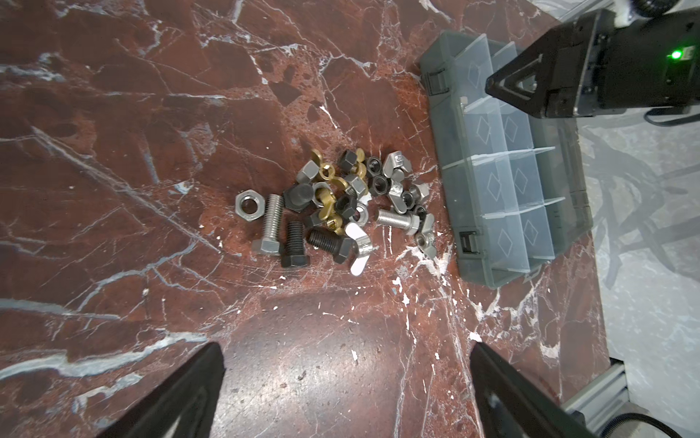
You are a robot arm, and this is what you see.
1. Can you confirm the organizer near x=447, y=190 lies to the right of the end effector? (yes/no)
Yes
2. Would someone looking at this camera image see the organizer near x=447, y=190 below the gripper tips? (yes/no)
No
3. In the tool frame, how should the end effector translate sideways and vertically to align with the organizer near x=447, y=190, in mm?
134 mm to the right, 29 mm down
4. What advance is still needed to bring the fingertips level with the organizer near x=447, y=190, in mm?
246 mm
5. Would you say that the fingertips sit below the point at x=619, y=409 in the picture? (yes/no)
No
